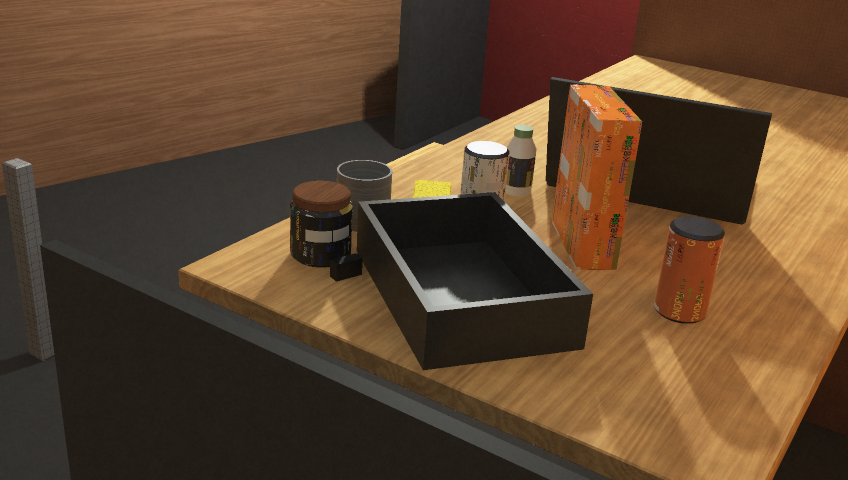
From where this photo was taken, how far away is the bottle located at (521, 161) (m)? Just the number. 1.47
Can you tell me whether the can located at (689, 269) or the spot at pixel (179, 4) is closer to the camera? can located at (689, 269)
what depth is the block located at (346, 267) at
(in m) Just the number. 1.19
